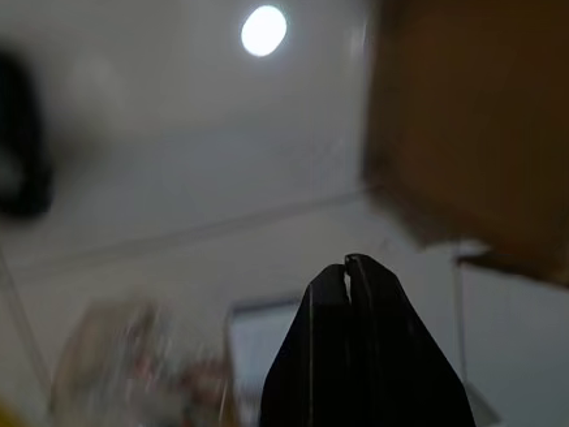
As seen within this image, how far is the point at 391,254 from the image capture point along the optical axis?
74.0 centimetres

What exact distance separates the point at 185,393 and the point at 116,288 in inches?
6.74

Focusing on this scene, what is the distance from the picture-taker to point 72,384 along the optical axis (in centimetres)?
67.3

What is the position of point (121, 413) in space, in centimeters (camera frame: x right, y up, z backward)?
(-20.6, -25.2, -68.4)

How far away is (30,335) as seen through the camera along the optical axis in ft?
2.152

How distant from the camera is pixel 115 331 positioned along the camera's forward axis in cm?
66.6

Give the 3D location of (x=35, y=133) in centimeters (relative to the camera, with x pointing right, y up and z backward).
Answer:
(-27.2, 8.8, -57.8)

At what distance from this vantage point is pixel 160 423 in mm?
702

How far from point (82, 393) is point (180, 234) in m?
0.235

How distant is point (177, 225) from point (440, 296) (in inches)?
15.31

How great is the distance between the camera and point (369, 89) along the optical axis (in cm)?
66.9

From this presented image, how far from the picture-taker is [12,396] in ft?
2.208

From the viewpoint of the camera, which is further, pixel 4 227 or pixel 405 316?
pixel 4 227

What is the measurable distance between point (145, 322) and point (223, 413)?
0.174 m

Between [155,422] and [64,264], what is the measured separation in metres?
0.239

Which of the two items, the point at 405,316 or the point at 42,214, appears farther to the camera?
the point at 42,214

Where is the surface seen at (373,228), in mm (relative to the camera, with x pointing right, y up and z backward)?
(122, -20, -726)

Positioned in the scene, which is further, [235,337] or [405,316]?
[235,337]

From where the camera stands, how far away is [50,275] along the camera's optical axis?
2.073ft

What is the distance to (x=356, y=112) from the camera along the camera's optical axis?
2.213 feet

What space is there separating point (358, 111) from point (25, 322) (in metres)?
0.488
